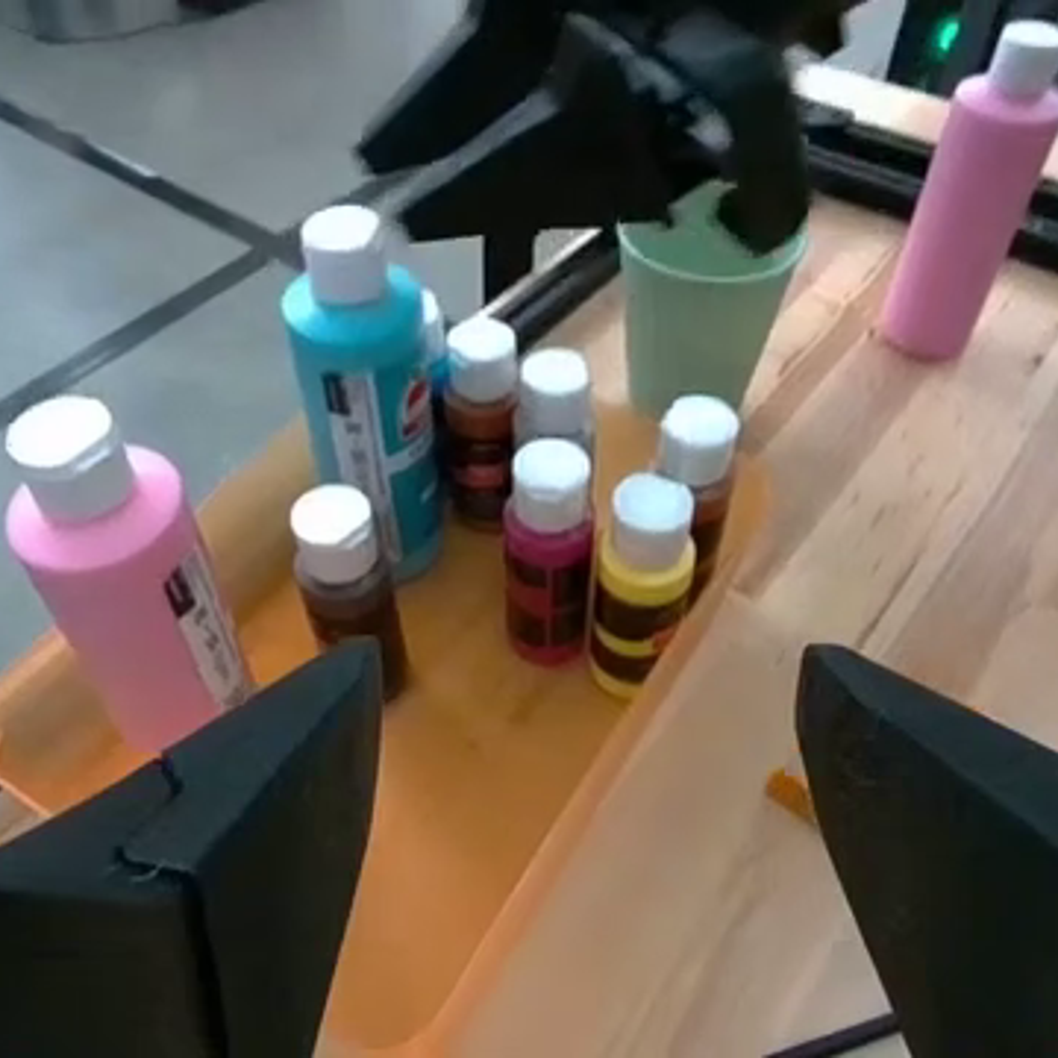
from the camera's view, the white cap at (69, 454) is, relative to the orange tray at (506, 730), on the left.
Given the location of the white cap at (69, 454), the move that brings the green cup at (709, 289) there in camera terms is 19.5cm left, 8.2cm down and 15.3cm back.
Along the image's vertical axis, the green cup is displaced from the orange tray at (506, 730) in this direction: up.
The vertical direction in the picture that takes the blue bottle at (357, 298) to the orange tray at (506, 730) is down.
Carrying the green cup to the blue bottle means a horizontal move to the left in the frame.
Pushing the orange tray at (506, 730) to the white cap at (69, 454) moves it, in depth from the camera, closer
